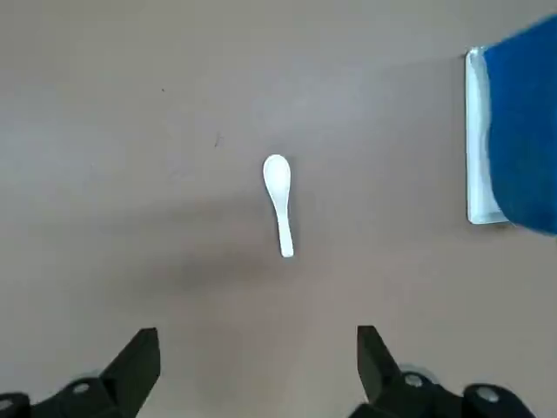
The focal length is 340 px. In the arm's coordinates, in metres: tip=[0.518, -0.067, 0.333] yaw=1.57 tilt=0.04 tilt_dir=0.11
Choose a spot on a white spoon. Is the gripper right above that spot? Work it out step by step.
White spoon: pixel (275, 167)
Going straight down, the gripper lands at: (273, 213)
Error right in the image ≈ 0.004 m
Error up in the image ≈ 0.064 m
Image right, in the arm's axes = (cos(yaw), sin(yaw)) = (cos(1.57), sin(1.57)) = (0.001, 1.000)
Image up, in the arm's axes = (-sin(yaw), cos(yaw)) = (-1.000, 0.001)
Move = error right × image right + error up × image up = 0.004 × (0.001, 1.000) + 0.064 × (-1.000, 0.001) = (-0.064, 0.004) m
Goal = tip + move = (0.518, -0.067) + (-0.064, 0.004) = (0.454, -0.063) m
Length of the move = √((-0.064)² + 0.004²) = 0.064 m
Lined up (within 0.02 m)? 0.064 ≥ 0.02, so no
